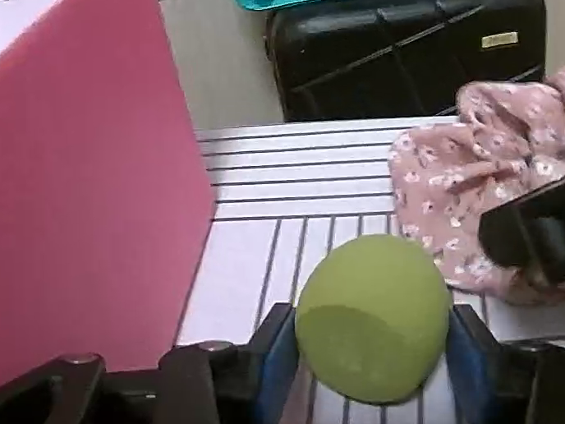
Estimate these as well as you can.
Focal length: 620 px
**Question:** If the photo were mistakenly rotated 180 degrees and then flipped top-to-bottom, which side of centre would the green sponge be on, right or left?
**Answer:** left

**Question:** Of the two upright gridlines in a rule-of-thirds overlay, which one, left or right, is more distant from the green sponge?
**Answer:** left

